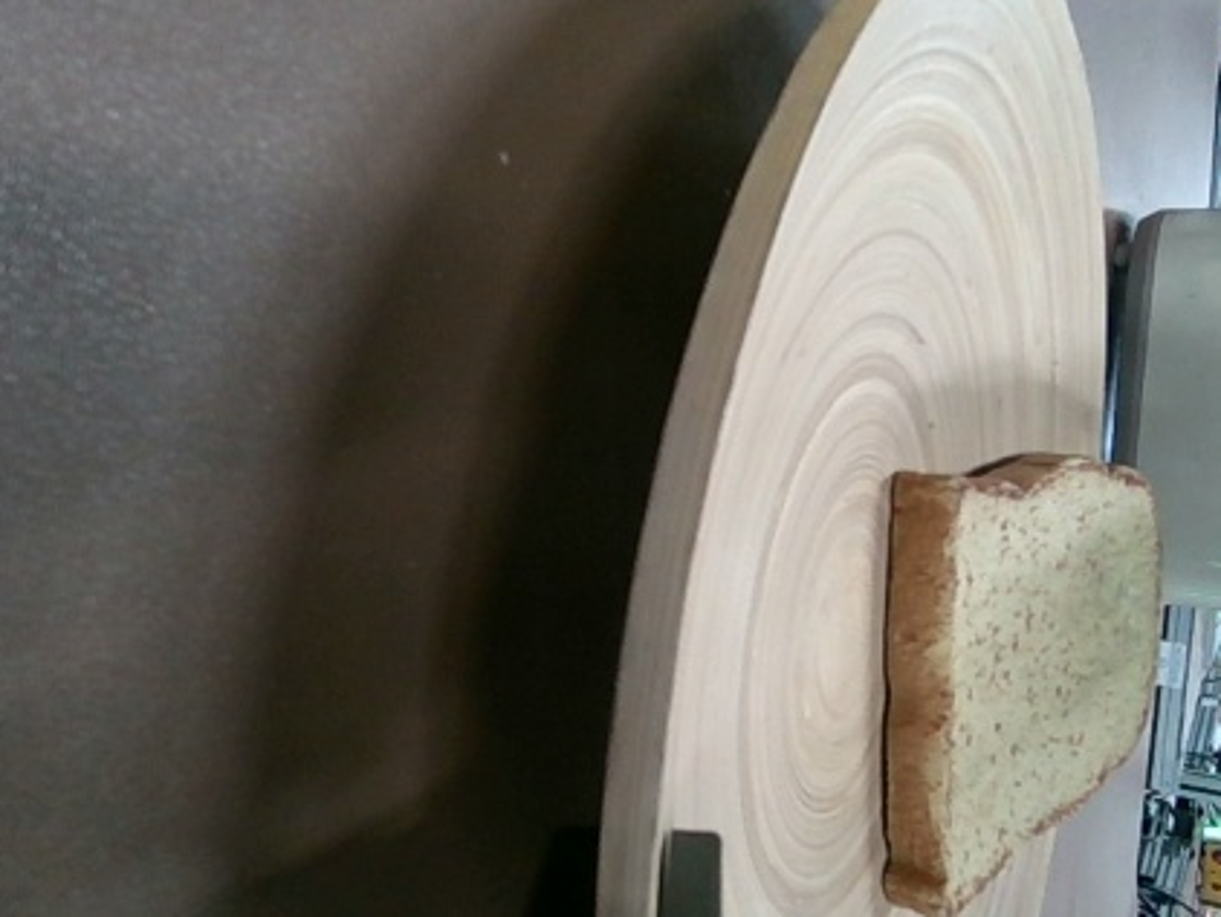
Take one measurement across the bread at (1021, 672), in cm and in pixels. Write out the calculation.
Physical size ~ 10.7 cm
Endpoints: (1018, 845), (1025, 454)
Apparent size = sqrt((1025 - 1018)**2 + (845 - 454)**2) = 391 px
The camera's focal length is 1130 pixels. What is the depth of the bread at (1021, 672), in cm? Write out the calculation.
Distance = focal length * physical size / apparent size = 1130 * 10.7 / 391 = 30.9 cm
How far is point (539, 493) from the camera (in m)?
0.173
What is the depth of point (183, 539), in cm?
11.7
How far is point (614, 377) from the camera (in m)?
0.188
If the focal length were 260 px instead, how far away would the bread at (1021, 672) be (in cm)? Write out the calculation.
Distance = focal length * physical size / apparent size = 260 * 10.7 / 391 = 7.1 cm
